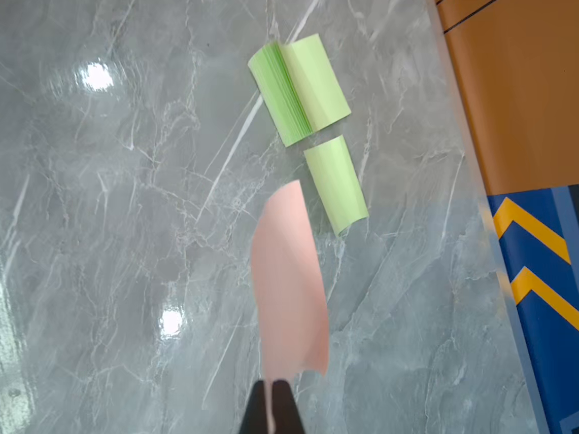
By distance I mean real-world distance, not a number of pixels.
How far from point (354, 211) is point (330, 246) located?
0.04 m

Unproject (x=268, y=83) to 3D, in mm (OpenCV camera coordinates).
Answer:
(-18, -105, 282)

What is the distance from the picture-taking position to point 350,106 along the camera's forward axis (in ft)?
1.11

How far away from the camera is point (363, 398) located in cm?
32.4

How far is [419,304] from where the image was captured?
1.186 feet

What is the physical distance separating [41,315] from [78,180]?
0.09 meters

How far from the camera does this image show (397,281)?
1.150 ft

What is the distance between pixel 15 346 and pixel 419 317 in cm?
34.2

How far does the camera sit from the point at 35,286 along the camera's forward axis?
0.21 meters

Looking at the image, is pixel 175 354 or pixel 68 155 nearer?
pixel 68 155

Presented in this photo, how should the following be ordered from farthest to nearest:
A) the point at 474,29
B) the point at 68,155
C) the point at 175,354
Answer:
the point at 474,29 > the point at 175,354 > the point at 68,155

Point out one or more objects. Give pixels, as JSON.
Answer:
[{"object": "pink page", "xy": [288, 275]}]

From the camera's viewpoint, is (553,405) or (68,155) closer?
(68,155)

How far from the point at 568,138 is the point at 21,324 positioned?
50.0 centimetres

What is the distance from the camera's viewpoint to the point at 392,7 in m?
0.37

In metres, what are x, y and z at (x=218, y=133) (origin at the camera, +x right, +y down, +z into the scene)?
(-0.059, -0.065, 0.276)

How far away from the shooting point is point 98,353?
22.9cm

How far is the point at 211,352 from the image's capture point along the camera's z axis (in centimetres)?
26.3
